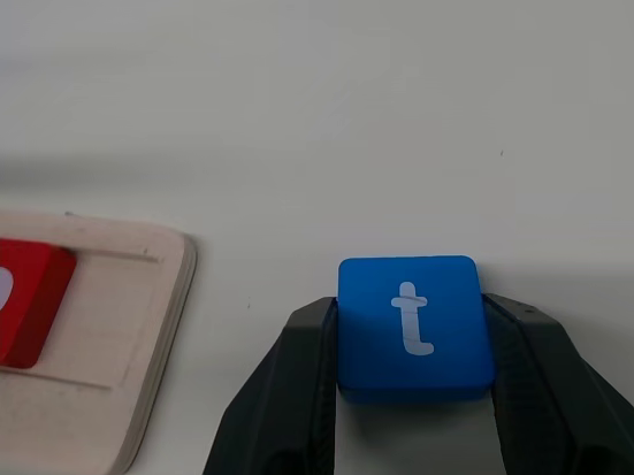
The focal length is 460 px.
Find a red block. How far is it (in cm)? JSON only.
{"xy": [37, 269], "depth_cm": 11.8}
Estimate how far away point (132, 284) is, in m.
0.122
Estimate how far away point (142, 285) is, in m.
0.122
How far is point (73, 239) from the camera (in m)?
0.128
